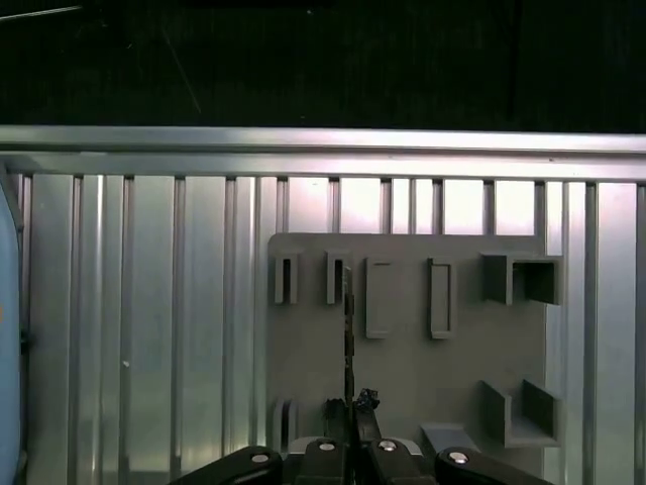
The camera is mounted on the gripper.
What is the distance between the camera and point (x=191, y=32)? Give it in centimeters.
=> 106.7 centimeters
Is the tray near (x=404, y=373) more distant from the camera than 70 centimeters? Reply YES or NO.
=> NO
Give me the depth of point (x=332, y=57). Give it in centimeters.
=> 107.0 centimeters
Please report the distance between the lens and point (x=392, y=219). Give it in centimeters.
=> 30.3 centimeters
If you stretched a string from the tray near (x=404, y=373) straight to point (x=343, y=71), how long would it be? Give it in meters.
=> 0.958 meters
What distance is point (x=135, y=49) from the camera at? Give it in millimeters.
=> 1064 millimeters
